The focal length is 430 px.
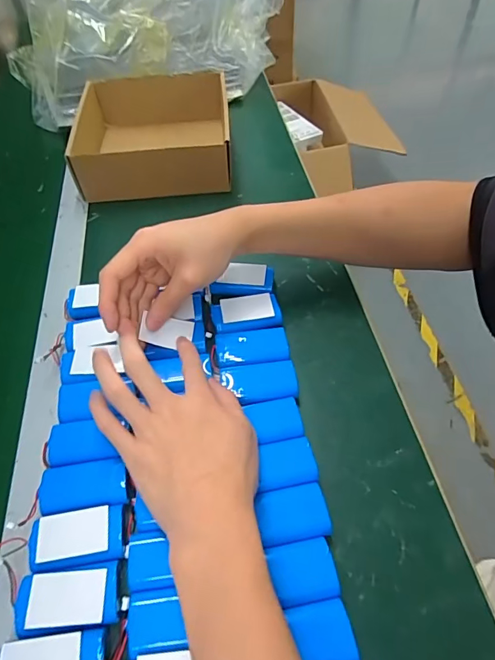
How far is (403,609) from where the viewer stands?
0.296 metres

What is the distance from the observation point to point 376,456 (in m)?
0.357

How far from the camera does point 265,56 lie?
69.5cm

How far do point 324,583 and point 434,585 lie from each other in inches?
3.01

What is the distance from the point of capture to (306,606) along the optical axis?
0.938ft

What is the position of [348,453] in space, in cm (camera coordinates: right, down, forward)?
(8.2, 10.1, 35.8)

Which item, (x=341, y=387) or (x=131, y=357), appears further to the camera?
(x=341, y=387)

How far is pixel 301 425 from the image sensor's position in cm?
35.7

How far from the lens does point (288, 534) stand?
1.025ft

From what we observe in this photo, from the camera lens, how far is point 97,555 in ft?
0.979

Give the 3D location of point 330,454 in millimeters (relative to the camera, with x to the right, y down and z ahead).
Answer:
(67, 101, 356)

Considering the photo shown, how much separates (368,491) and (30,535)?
25.4 centimetres

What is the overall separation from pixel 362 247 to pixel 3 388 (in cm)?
36.8

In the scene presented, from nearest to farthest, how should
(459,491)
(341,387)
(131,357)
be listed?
(131,357)
(341,387)
(459,491)

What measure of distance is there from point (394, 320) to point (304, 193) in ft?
2.562

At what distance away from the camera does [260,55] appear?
683 mm

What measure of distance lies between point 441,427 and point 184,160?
93.2cm

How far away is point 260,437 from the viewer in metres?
0.356

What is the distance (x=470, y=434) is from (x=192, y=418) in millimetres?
991

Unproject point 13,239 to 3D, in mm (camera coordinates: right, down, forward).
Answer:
(-301, -116, 539)

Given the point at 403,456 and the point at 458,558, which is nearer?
the point at 458,558

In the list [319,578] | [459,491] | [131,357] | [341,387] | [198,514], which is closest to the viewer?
[198,514]

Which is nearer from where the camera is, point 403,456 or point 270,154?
point 403,456
